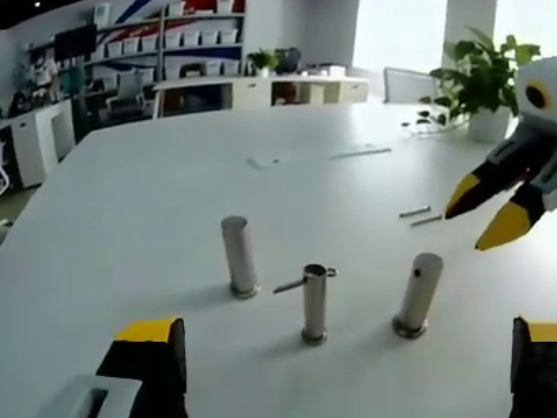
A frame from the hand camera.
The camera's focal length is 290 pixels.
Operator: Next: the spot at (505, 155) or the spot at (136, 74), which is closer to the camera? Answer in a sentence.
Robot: The nearer one is the spot at (505, 155).
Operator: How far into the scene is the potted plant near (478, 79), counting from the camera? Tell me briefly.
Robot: Somewhere near 0.612 m.
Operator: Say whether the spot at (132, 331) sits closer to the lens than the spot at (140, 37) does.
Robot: yep
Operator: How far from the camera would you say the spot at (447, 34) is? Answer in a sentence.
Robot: The depth is 2.106 m.
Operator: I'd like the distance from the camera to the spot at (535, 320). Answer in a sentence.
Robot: It's about 0.158 m away.
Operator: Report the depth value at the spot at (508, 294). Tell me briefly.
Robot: About 0.193 m from the camera.
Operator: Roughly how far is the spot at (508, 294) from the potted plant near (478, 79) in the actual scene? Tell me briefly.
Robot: About 0.710 m apart.
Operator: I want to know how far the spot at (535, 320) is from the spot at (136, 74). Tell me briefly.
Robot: Approximately 5.067 m.
